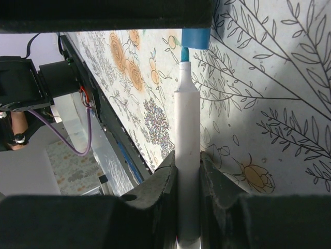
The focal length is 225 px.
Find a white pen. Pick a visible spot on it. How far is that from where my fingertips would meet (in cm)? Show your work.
Where the fingertips would meet: pixel (189, 154), depth: about 14.9 cm
White pen: pixel (188, 118), depth: about 10.5 cm
Ahead = object depth - fingertip depth = 10.5 - 14.9 = -4.4 cm
Right of the fingertips: about 0.0 cm
Down from the fingertips: about -2.2 cm
Total distance = sqrt(ahead^2 + right^2 + down^2) = sqrt((-4.4)^2 + 0.0^2 + (-2.2)^2) = 4.9 cm
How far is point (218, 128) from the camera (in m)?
0.126
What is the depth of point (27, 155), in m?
2.264
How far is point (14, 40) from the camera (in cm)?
60.1
